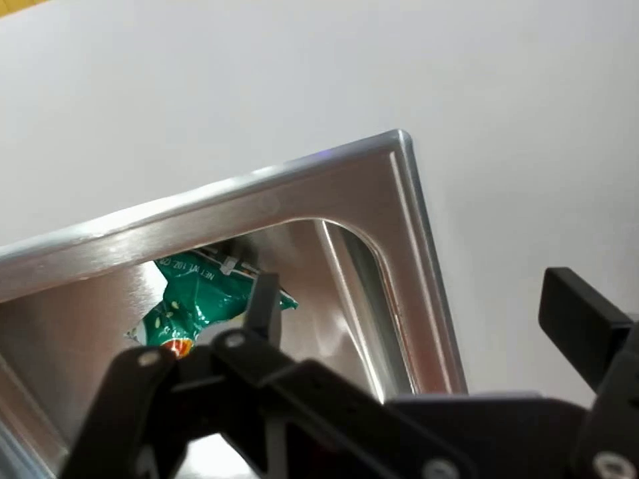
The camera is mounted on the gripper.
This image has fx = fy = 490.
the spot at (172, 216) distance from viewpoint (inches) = 11
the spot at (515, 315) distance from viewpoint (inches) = 12
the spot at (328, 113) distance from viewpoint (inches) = 10
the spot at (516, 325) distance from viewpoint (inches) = 13
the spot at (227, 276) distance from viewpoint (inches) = 15
